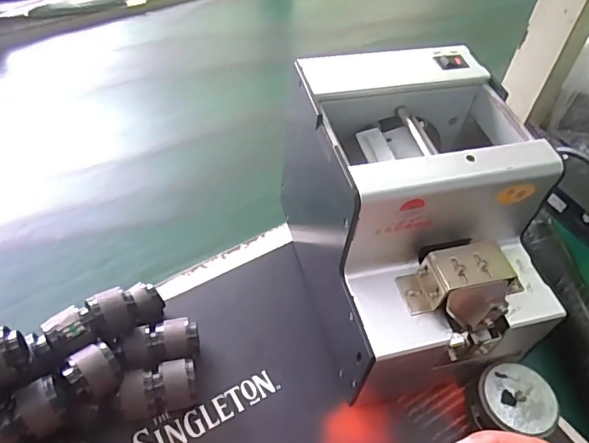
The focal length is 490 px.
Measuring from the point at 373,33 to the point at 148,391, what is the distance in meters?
0.578

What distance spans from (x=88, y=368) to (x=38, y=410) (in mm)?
30

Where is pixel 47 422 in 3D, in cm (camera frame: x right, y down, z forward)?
(-12.9, 10.5, 25.9)

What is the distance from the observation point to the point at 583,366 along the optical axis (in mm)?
334

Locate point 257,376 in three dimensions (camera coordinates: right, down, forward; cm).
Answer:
(-2.5, 10.4, 33.4)

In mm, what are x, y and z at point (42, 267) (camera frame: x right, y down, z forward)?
(-199, 36, 390)

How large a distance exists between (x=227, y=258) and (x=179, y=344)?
96mm

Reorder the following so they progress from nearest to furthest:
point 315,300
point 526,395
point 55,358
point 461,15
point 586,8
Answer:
point 55,358, point 526,395, point 315,300, point 586,8, point 461,15

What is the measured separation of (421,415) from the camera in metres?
0.322

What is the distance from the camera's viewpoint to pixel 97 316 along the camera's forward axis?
11.68 inches

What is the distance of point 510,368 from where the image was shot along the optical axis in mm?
320

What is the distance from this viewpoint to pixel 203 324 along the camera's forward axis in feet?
1.162

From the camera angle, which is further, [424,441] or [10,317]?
[10,317]

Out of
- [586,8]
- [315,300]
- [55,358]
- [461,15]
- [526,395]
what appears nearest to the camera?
[55,358]

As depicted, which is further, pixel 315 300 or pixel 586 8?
pixel 586 8

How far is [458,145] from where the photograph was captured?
1.179 feet

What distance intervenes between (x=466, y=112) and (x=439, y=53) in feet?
0.145

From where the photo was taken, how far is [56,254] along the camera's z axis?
397 millimetres

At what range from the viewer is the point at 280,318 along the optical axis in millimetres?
360

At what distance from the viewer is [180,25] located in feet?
2.191

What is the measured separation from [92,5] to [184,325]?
48.7cm

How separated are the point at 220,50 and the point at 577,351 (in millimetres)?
566

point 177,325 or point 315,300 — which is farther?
point 315,300
